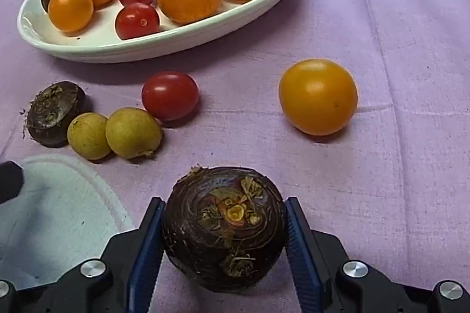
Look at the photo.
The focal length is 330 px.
(1) Suppose the image is rotated so its left edge becomes the top edge. Would the dark brown fruit at (225, 218) be below or above the orange fruit at (318, 92)? Return JSON.
Solution: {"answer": "above"}
(2) Swinging the camera to the left, is the orange fruit at (318, 92) lost from view later or earlier than the middle of the current shot? Return JSON.
Solution: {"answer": "earlier"}
